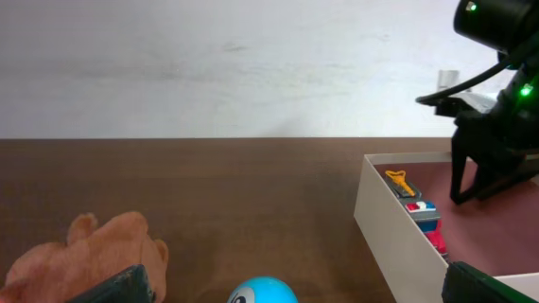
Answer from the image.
how much do we shift the wrist sideways to center the fingers on the brown plush at (60, 269)
(A) right by 176 millimetres
(B) left by 176 millimetres
=> B
What's the camera's distance to the brown plush at (60, 269)?
(A) 224 millimetres
(B) 153 millimetres
(C) 104 millimetres
=> A
